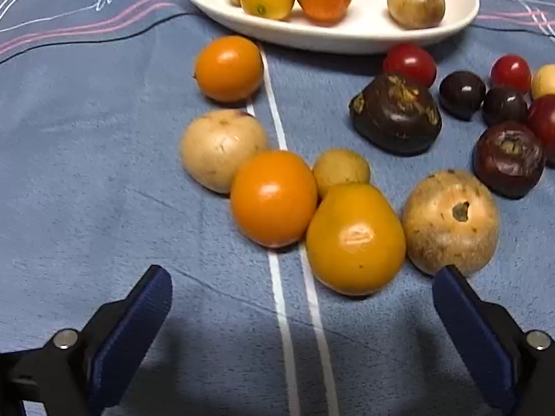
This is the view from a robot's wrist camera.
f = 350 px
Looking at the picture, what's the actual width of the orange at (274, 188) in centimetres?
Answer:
3.3 cm
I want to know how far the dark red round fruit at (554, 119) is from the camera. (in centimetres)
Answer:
15.7 cm
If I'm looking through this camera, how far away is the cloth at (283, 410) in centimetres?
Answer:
10.2 cm
